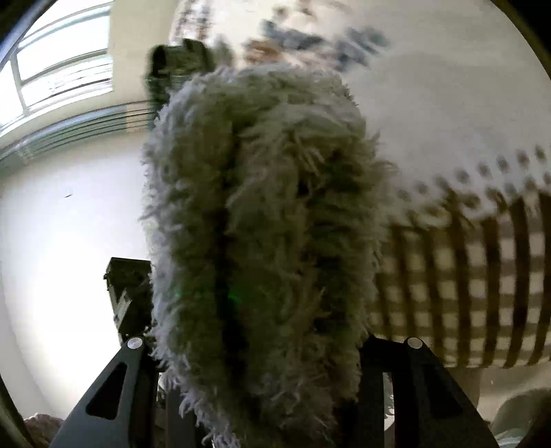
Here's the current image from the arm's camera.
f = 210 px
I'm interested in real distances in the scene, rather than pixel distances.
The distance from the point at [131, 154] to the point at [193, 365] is 2.65 m.
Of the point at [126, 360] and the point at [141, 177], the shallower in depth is the point at [126, 360].
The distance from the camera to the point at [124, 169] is 1.83 m.
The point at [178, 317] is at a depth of 0.05 m.
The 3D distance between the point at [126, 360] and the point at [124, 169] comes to 2.53 m.
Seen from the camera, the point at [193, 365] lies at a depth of 0.05 m.
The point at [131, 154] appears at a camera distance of 1.90 m.
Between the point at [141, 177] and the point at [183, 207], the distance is 2.44 m.
